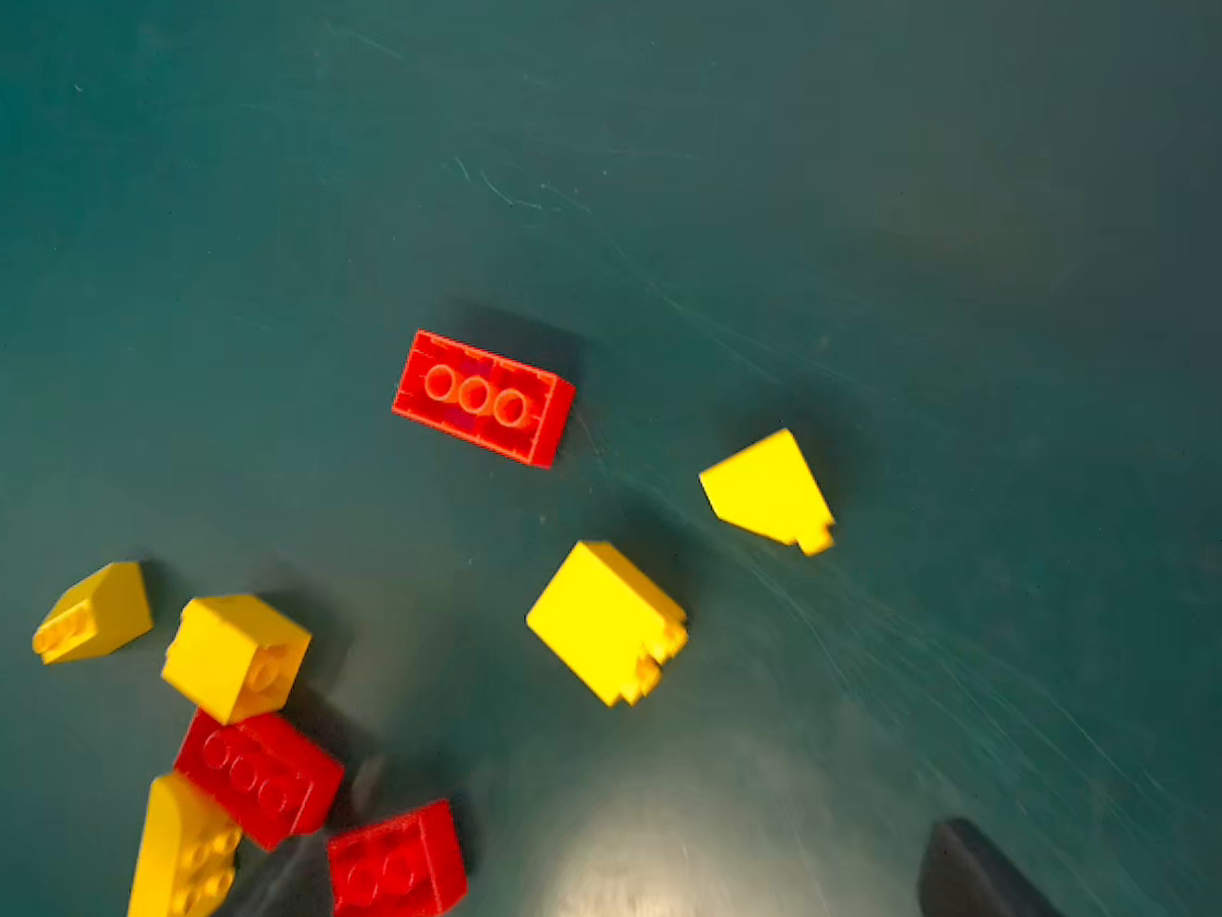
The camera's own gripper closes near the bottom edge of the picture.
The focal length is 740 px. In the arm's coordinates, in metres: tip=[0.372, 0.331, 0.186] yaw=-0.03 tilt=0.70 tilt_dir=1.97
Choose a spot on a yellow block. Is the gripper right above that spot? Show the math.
Yellow block: pixel (765, 491)
Where the gripper would land: (751, 684)
Gap right in the image: about 0.010 m
Gap up in the image: about 0.057 m
Image right, in the arm's axes = (cos(yaw), sin(yaw)) = (cos(-0.03), sin(-0.03)) = (1.000, -0.030)
Image up, in the arm's axes = (-sin(yaw), cos(yaw)) = (0.030, 1.000)
Move = gap right * image right + gap up * image up = 0.010 * (1.000, -0.030) + 0.057 * (0.030, 1.000) = (0.012, 0.057) m
Goal = tip + move = (0.372, 0.331) + (0.012, 0.057) = (0.384, 0.388) m
Distance to move = sqrt(0.012^2 + 0.057^2) = 0.058 m
Lined up (within 0.02 m)? 0.058 >= 0.02, so no
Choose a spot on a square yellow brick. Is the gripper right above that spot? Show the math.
Square yellow brick: pixel (238, 647)
Where the gripper would land: (751, 684)
Gap right in the image: about -0.190 m
Gap up in the image: about 0.008 m
Image right, in the arm's axes = (cos(yaw), sin(yaw)) = (cos(-0.03), sin(-0.03)) = (1.000, -0.030)
Image up, in the arm's axes = (-sin(yaw), cos(yaw)) = (0.030, 1.000)
Move = gap right * image right + gap up * image up = -0.190 * (1.000, -0.030) + 0.008 * (0.030, 1.000) = (-0.190, 0.014) m
Goal = tip + move = (0.372, 0.331) + (-0.190, 0.014) = (0.182, 0.345) m
Distance to move = sqrt((-0.190)^2 + 0.014^2) = 0.191 m
Lined up (within 0.02 m)? 0.191 >= 0.02, so no
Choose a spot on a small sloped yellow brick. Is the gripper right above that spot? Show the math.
Small sloped yellow brick: pixel (100, 615)
Where the gripper would land: (751, 684)
Gap right in the image: about -0.275 m
Gap up in the image: about 0.018 m
Image right, in the arm's axes = (cos(yaw), sin(yaw)) = (cos(-0.03), sin(-0.03)) = (1.000, -0.030)
Image up, in the arm's axes = (-sin(yaw), cos(yaw)) = (0.030, 1.000)
Move = gap right * image right + gap up * image up = -0.275 * (1.000, -0.030) + 0.018 * (0.030, 1.000) = (-0.274, 0.026) m
Goal = tip + move = (0.372, 0.331) + (-0.274, 0.026) = (0.098, 0.357) m
Distance to move = sqrt((-0.274)^2 + 0.026^2) = 0.275 m
Lined up (within 0.02 m)? 0.275 >= 0.02, so no
